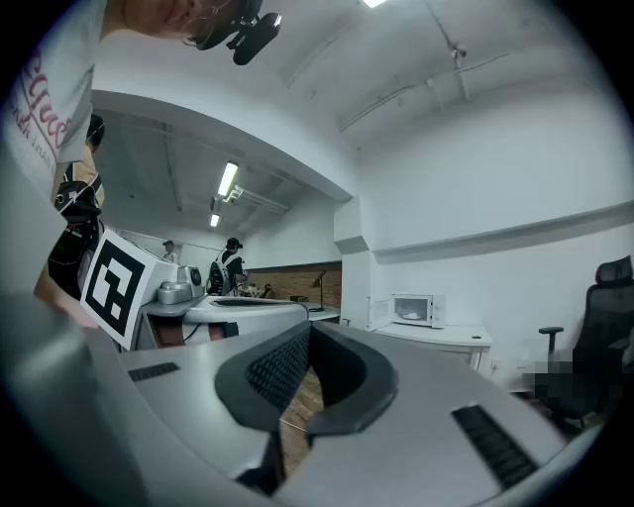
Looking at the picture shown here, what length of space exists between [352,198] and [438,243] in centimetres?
109.9

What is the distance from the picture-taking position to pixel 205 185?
338.6 cm

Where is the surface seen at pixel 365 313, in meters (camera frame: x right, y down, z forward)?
(0.533, 0.693, 1.517)

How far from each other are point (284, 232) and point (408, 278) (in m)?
2.796

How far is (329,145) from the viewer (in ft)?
5.349

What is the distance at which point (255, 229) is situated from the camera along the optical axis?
5501mm

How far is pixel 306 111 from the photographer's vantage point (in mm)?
1452

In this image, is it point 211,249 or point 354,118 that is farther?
point 211,249

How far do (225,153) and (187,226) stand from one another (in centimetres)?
454.3

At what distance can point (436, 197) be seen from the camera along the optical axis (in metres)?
1.179

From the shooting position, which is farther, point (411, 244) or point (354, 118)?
point (354, 118)

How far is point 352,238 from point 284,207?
7.964ft

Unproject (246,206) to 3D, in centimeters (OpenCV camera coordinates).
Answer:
(-214.6, -133.7, 426.5)

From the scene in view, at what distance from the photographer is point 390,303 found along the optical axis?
115.2 centimetres

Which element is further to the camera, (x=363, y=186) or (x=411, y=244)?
(x=363, y=186)

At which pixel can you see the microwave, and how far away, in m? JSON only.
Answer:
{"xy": [417, 309], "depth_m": 1.047}

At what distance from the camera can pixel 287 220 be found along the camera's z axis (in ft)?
11.573

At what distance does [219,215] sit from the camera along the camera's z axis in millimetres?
4532
